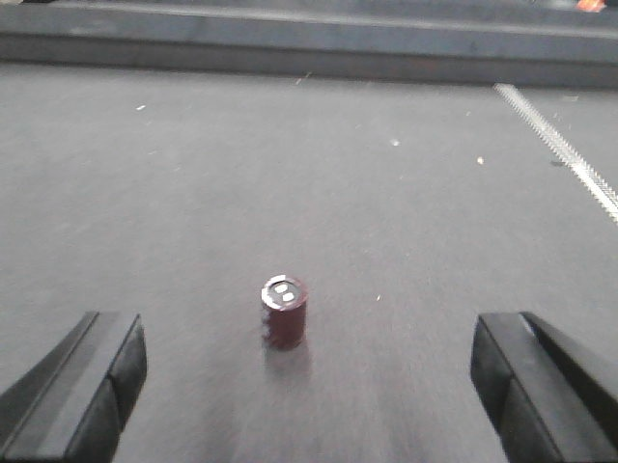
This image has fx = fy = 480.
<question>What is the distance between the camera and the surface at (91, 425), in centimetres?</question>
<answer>8.1 centimetres</answer>
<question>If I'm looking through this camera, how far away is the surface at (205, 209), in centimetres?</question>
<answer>44.1 centimetres</answer>
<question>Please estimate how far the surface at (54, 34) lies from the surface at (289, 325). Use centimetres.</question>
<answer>55.1 centimetres</answer>
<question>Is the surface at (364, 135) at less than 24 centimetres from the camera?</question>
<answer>No</answer>
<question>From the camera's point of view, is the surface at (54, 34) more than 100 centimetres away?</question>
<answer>No</answer>
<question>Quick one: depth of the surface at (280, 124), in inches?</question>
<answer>23.0 inches</answer>
